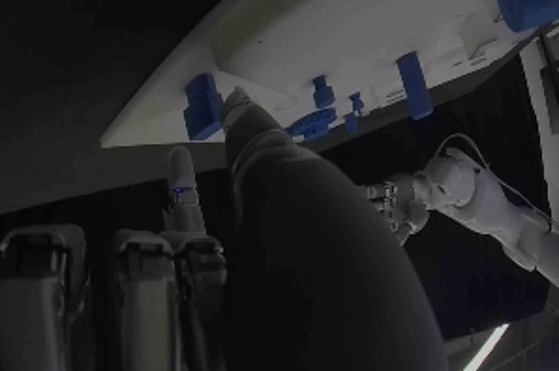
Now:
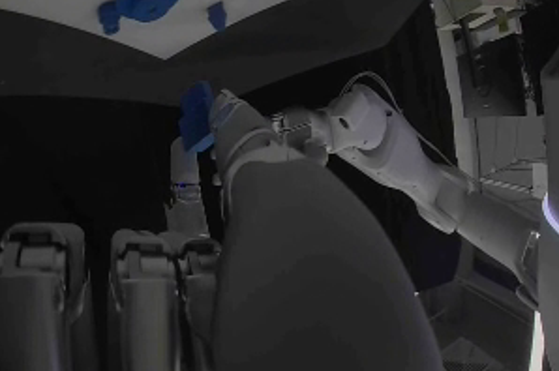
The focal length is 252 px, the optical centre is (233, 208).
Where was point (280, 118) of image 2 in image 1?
[390, 186]
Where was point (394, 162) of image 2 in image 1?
[483, 211]
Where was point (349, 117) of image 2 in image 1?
[446, 184]
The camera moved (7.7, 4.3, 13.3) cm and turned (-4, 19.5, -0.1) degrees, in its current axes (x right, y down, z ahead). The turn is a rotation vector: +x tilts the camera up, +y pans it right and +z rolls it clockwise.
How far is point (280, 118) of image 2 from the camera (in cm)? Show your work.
Same point in image 1: (390, 186)
Lens distortion: too large to triangulate
Estimated depth ~ 38.9 cm
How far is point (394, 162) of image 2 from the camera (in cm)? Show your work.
Same point in image 1: (483, 211)
Lens distortion: too large to triangulate
Estimated depth ~ 40.0 cm
